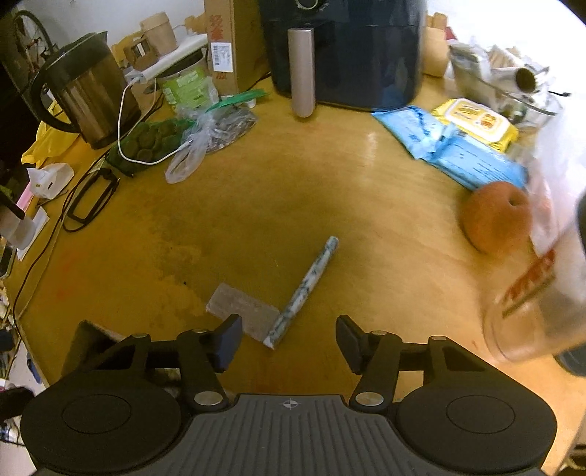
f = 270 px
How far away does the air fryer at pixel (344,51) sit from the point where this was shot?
Somewhere near 29.7 centimeters.
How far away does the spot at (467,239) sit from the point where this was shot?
Somewhere near 25.5 centimeters.
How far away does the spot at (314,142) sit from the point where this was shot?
Somewhere near 36.1 centimeters.
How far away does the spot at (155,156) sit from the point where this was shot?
Somewhere near 38.2 centimeters.
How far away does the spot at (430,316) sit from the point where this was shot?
Somewhere near 22.5 centimeters.
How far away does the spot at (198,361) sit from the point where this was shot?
Somewhere near 7.3 centimeters.
